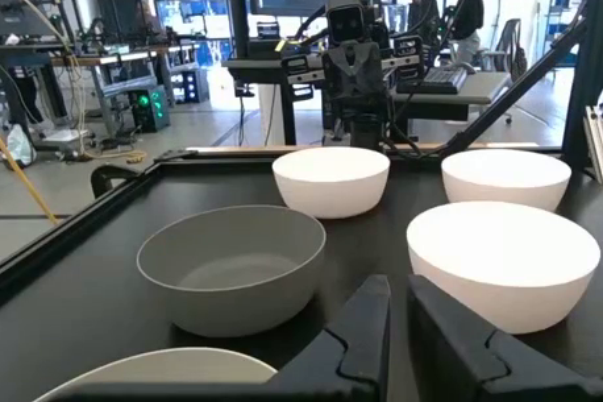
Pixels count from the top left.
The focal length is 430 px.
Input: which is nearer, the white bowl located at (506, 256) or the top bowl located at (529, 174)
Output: The white bowl sits closer.
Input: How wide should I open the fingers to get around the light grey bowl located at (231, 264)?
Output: Around 5.3in across.
